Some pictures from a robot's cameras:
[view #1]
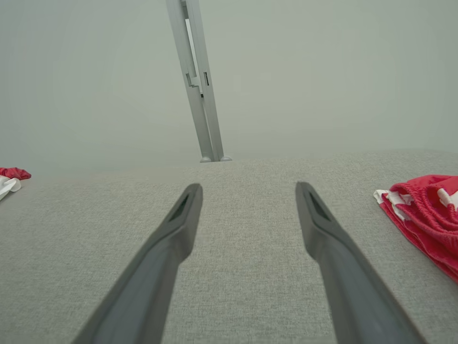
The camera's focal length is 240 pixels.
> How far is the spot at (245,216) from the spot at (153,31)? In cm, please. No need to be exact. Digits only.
59
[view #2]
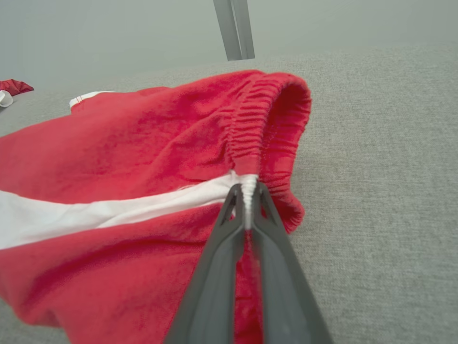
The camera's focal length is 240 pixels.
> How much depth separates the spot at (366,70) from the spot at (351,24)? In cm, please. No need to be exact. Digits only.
26
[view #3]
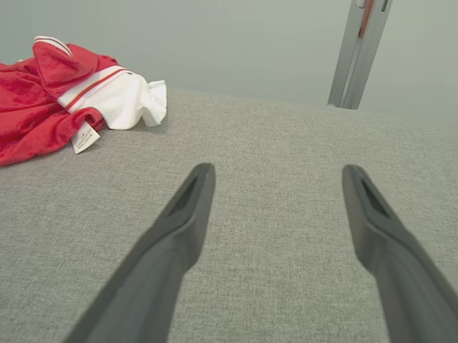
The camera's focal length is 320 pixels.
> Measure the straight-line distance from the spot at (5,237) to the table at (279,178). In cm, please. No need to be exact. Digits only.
21
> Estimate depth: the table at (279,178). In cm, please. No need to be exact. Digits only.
29
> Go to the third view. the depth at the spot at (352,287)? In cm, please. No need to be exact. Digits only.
20
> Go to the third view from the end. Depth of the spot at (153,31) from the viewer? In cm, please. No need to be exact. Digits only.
63
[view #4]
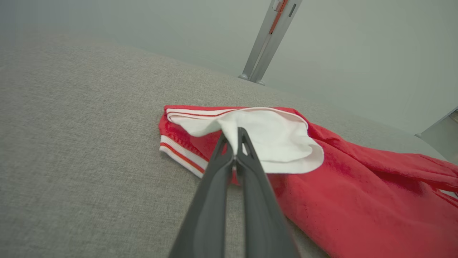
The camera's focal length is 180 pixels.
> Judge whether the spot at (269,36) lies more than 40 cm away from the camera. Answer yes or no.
Yes
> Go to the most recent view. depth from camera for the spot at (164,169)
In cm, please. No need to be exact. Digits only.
15
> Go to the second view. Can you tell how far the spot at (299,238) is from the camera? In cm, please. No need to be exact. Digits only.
13
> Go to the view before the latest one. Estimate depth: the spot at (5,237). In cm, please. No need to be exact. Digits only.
23
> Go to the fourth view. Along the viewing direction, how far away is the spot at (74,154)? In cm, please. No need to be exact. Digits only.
14
